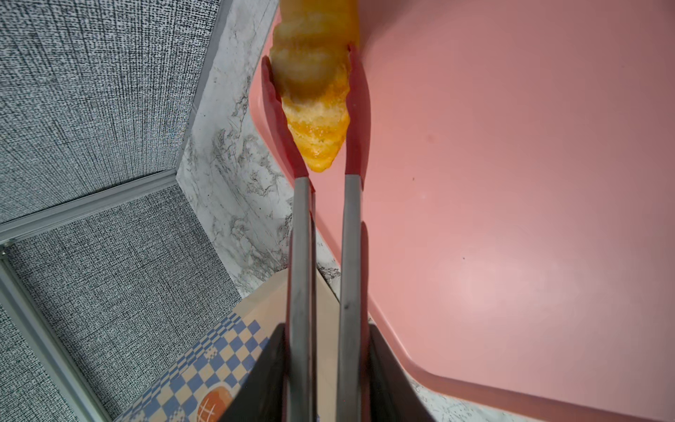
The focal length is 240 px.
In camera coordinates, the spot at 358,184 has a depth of 9.0 cm.
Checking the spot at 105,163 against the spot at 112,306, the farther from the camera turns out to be the spot at 112,306.
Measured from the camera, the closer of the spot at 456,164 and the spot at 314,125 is the spot at 314,125.
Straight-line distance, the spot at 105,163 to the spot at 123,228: 21.7 cm.
